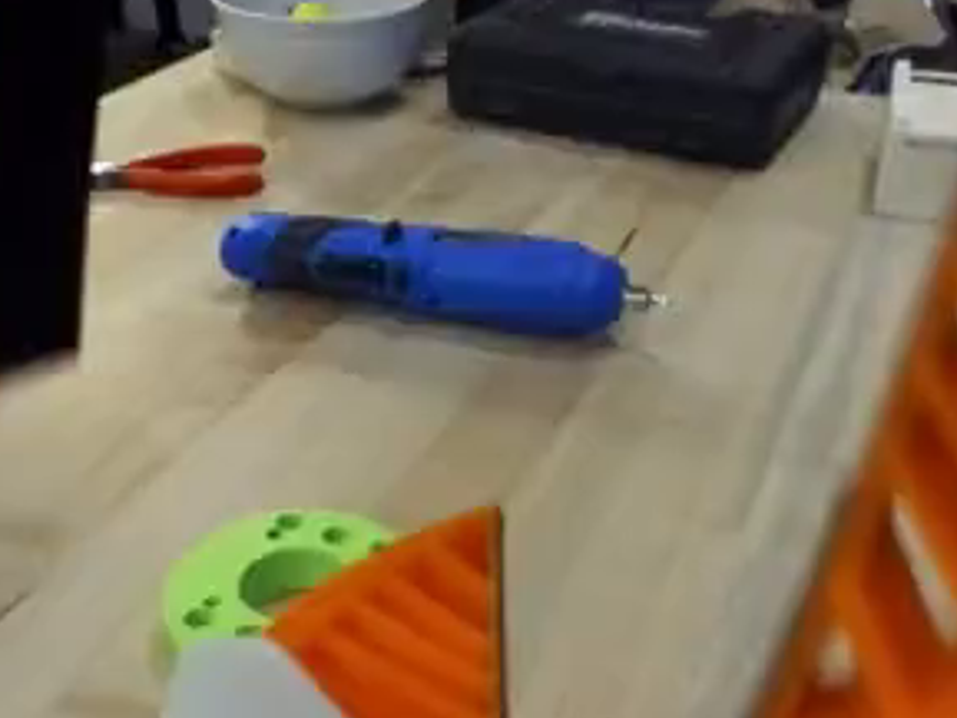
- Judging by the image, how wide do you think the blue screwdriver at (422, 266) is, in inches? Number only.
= 1.8
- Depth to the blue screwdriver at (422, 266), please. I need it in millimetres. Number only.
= 579
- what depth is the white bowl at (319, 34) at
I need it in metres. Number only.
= 0.785
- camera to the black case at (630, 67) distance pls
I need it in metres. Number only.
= 0.770
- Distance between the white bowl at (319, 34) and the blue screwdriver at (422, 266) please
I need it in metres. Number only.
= 0.292
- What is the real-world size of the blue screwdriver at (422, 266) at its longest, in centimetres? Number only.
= 20.9
